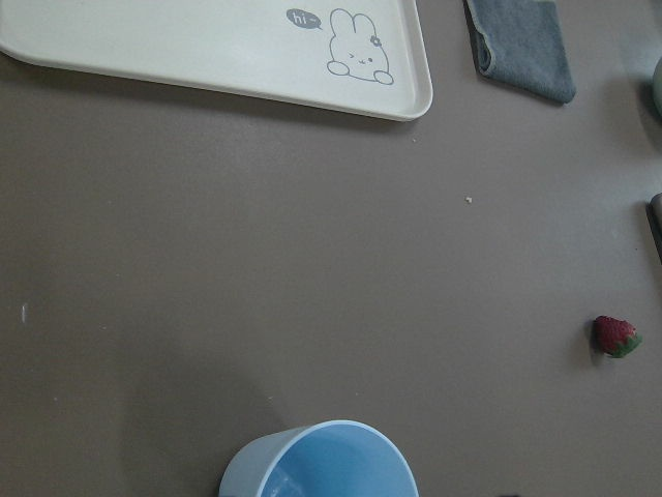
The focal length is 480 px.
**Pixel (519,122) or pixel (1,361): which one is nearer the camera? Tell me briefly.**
Pixel (1,361) is the nearer one.

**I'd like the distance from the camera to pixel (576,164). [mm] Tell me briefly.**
Pixel (576,164) sits about 474mm away.

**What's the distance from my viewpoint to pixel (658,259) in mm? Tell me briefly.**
494mm from the camera.

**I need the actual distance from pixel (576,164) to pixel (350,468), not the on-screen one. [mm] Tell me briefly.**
I get 383mm.

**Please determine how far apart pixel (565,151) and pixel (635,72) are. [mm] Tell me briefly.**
Roughly 218mm in a straight line.

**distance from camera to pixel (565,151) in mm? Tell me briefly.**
I'd say 471mm.

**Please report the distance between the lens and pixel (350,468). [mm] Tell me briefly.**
I'd estimate 242mm.

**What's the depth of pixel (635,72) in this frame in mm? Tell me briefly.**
The camera is 584mm from pixel (635,72).

